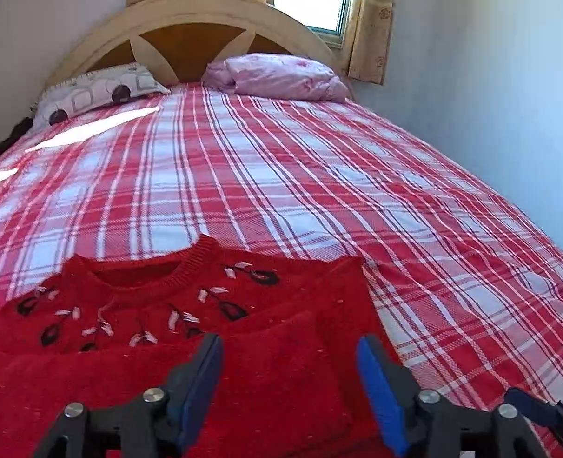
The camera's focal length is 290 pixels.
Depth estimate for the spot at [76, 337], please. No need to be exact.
18 centimeters
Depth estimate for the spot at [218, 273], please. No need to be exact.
26 centimeters
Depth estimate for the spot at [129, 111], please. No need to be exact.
79 centimeters
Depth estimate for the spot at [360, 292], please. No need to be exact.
24 centimeters
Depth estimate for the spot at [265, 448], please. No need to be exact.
13 centimeters
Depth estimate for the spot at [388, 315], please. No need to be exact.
24 centimeters
